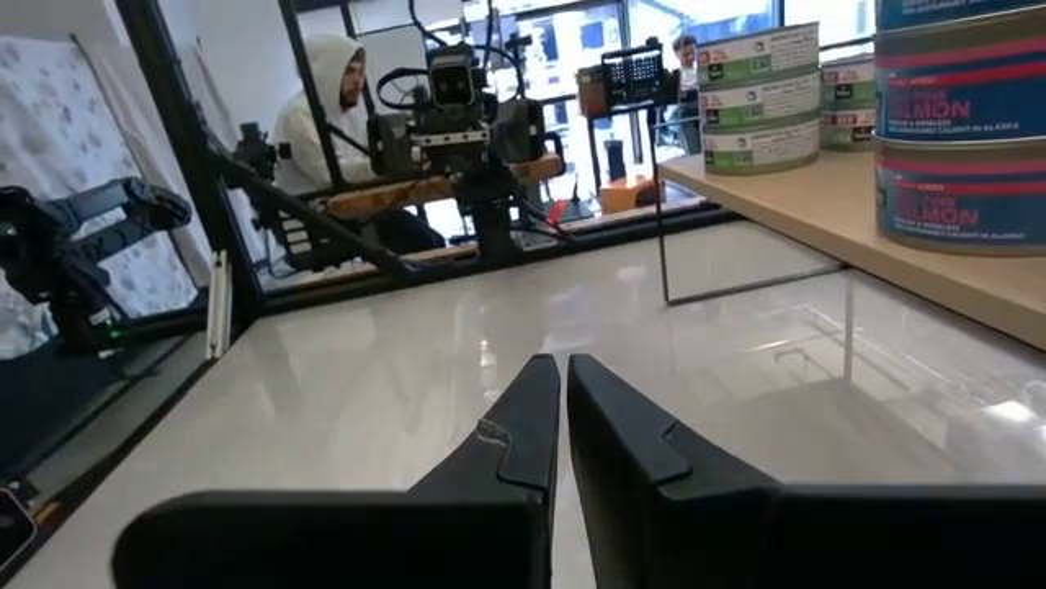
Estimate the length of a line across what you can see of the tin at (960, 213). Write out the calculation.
Physical size ≈ 4.1 cm
Opposite edges: (960, 144), (960, 252)
Size in the image = 252 - 144 = 108 px
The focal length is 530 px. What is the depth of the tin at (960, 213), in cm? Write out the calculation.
Distance = focal length * physical size / size in the image = 530 * 4.1 / 108 = 20.1 cm
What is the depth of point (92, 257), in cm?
70.3
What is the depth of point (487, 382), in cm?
46.1
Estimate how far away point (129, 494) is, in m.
0.404
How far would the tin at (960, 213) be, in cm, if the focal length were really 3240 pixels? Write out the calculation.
Distance = focal length * physical size / size in the image = 3240 * 4.1 / 108 = 123.0 cm
